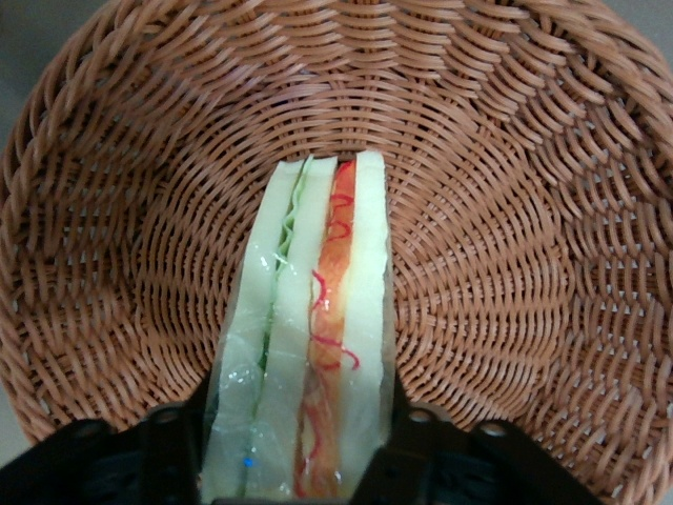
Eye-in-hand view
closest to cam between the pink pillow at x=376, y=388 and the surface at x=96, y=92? no pink pillow in view
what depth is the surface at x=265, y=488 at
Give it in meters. 0.105 m
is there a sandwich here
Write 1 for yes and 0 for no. 1
